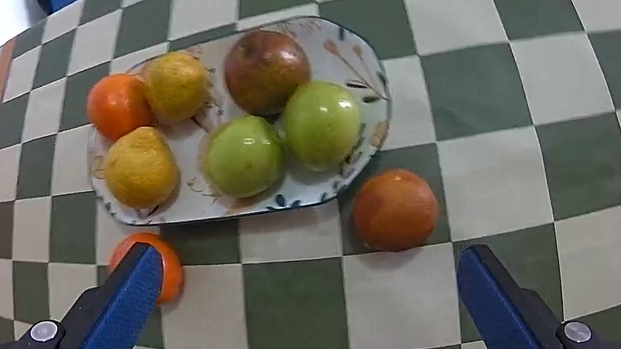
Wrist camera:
Query: Across, is the green apple at (x=320, y=117) bigger than 8 cm?
Result: no
Query: If I'm looking through this camera, how far away is the green apple at (x=320, y=117) (cm)?
Result: roughly 25.8 cm
Query: I want to know how far the oval floral plate is from the camera. Give it in cm.
Result: roughly 31.4 cm
